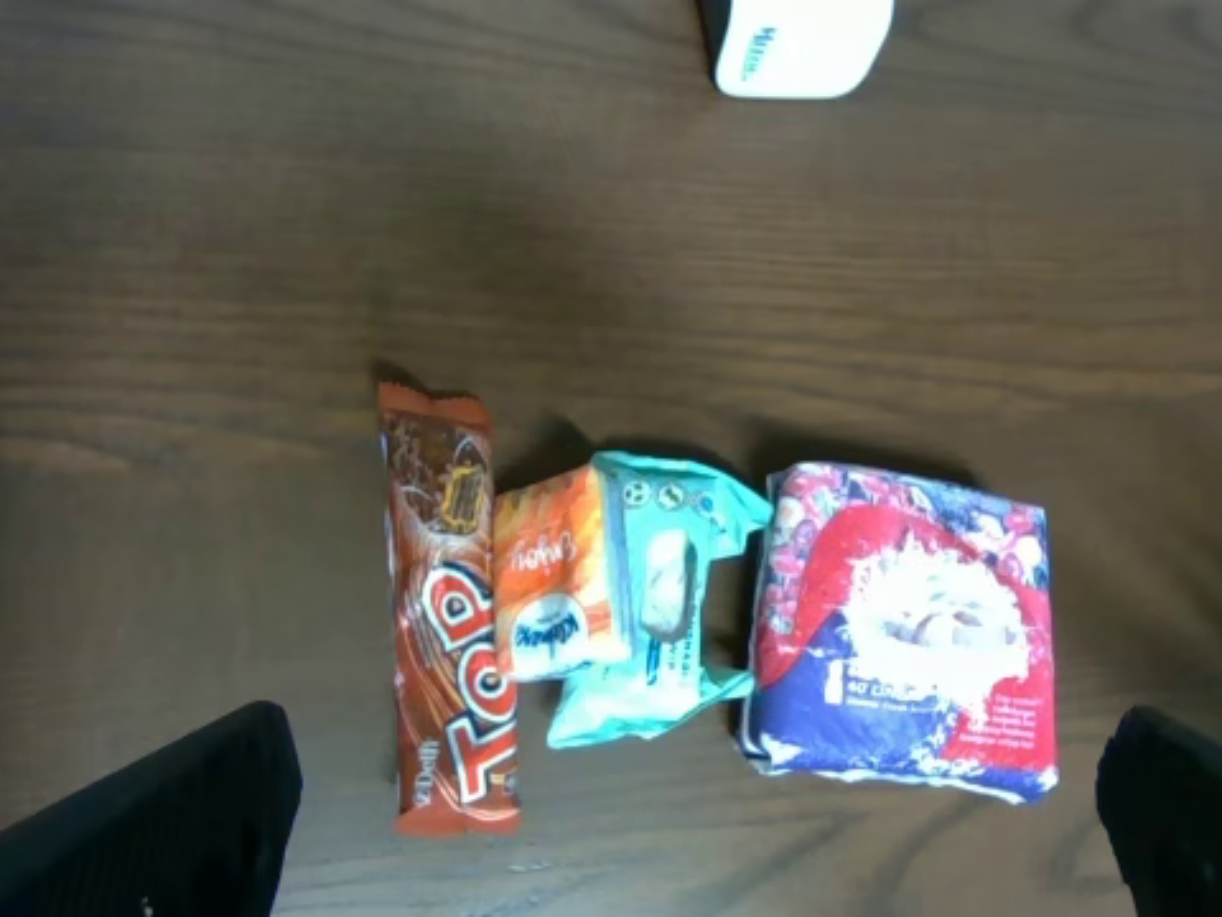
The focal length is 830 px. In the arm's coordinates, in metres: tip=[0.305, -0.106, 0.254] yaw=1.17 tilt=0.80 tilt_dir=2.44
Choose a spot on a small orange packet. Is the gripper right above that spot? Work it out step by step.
Small orange packet: at (561, 632)
Where the gripper would land: (509, 723)
Offset right in the image ~ 0.015 m
Offset up in the image ~ 0.032 m
Image right, in the arm's axes = (cos(yaw), sin(yaw)) = (cos(1.17), sin(1.17)) = (0.390, 0.921)
Image up, in the arm's axes = (-sin(yaw), cos(yaw)) = (-0.921, 0.390)
Move = offset right * image right + offset up * image up = 0.015 * (0.390, 0.921) + 0.032 * (-0.921, 0.390) = (-0.024, 0.026) m
Goal = tip + move = (0.305, -0.106) + (-0.024, 0.026) = (0.281, -0.080) m
Length of the move = sqrt((-0.024)**2 + 0.026**2) = 0.035 m
Lined up (within 0.02 m)? 0.035 >= 0.02, so no
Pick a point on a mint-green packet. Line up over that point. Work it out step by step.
Mint-green packet: at (696, 510)
Where the gripper would land: (509, 723)
Offset right in the image ~ 0.069 m
Offset up in the image ~ 0.085 m
Image right, in the arm's axes = (cos(yaw), sin(yaw)) = (cos(1.17), sin(1.17)) = (0.390, 0.921)
Image up, in the arm's axes = (-sin(yaw), cos(yaw)) = (-0.921, 0.390)
Move = offset right * image right + offset up * image up = 0.069 * (0.390, 0.921) + 0.085 * (-0.921, 0.390) = (-0.051, 0.097) m
Goal = tip + move = (0.305, -0.106) + (-0.051, 0.097) = (0.254, -0.009) m
Length of the move = sqrt((-0.051)**2 + 0.097**2) = 0.110 m
Already lined up (within 0.02 m)? 0.110 >= 0.02, so no
